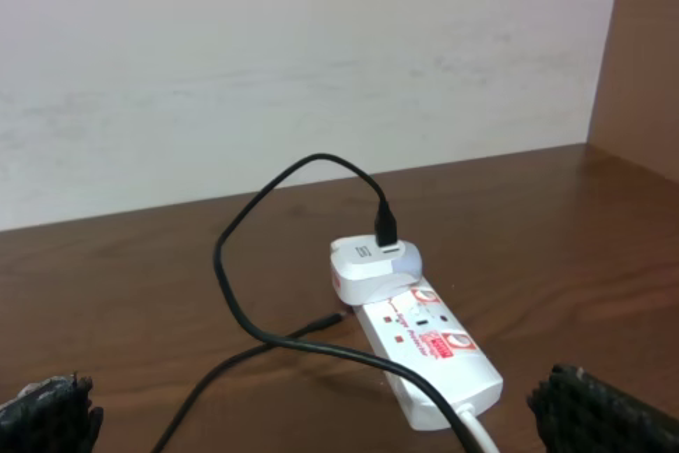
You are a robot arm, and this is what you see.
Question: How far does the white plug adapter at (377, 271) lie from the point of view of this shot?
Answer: 337 millimetres

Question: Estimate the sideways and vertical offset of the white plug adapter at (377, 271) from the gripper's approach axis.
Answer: Right: 54 millimetres, down: 84 millimetres

